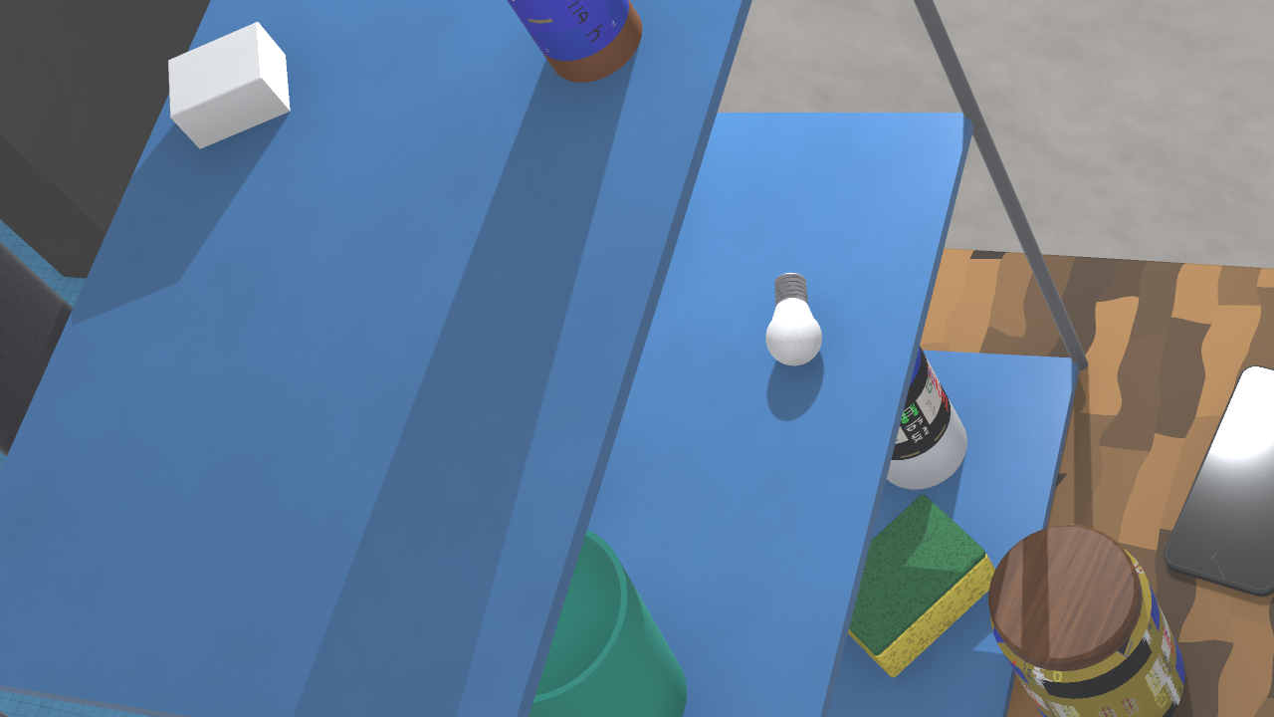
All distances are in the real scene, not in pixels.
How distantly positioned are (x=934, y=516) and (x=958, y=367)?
133 mm

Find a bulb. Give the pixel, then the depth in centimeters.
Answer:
(792, 323), 107.9 centimeters

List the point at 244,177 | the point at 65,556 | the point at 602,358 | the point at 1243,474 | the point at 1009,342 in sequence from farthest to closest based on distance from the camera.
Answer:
the point at 1009,342, the point at 1243,474, the point at 244,177, the point at 65,556, the point at 602,358

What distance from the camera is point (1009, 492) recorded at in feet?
4.315

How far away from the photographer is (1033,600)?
3.747 feet

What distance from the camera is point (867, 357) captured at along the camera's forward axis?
1086 mm

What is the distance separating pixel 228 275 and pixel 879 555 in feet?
1.682

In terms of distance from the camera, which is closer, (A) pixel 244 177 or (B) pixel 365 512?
(B) pixel 365 512

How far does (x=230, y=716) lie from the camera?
2.600ft

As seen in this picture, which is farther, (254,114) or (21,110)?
(21,110)

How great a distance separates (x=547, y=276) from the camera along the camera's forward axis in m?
0.842

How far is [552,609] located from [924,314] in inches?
15.27

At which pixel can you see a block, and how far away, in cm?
[228, 86], 93.5 cm

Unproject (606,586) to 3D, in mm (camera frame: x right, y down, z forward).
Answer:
(-14, 107, 1004)

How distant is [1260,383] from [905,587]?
24.9cm

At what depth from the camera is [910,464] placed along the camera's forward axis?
1.314 m

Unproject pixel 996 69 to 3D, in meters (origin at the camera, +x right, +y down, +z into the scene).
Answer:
(0.283, -0.227, 1.677)

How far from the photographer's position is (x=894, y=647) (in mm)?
1259

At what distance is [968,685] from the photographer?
126.1 centimetres
